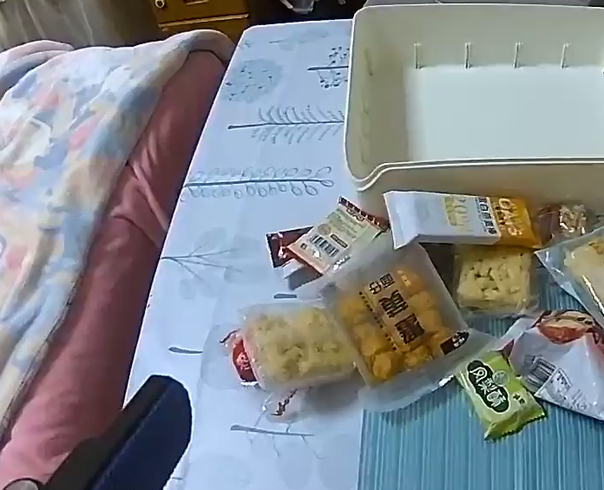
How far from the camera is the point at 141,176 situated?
80.2cm

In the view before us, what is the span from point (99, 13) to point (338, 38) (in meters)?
1.151

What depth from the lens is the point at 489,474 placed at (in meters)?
0.344

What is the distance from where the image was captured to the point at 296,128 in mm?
582

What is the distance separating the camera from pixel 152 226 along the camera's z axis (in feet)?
2.640

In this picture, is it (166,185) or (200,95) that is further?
(200,95)

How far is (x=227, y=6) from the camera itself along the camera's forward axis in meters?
1.531

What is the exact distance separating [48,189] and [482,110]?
62.9cm

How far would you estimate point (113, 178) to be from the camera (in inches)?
30.33

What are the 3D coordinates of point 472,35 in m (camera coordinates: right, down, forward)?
(0.188, -0.241, 0.556)

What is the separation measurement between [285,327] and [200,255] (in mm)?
150

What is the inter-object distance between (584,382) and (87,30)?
1.690 metres

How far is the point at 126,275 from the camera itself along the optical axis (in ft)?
2.437

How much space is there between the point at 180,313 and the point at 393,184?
22.0 cm

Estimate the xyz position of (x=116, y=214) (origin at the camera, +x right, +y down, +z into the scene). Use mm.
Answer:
(-278, -43, 763)

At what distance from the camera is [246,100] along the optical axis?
0.627 meters

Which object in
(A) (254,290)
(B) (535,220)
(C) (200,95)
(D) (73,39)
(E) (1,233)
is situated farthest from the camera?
(D) (73,39)

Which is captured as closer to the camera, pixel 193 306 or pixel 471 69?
pixel 193 306

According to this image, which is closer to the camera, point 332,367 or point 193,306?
point 332,367

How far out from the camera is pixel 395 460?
366 millimetres

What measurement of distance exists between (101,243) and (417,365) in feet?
1.723

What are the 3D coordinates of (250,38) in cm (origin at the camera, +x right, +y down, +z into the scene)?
(-8.0, -28.5, 70.7)

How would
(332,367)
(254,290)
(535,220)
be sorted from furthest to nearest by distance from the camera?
(254,290), (535,220), (332,367)
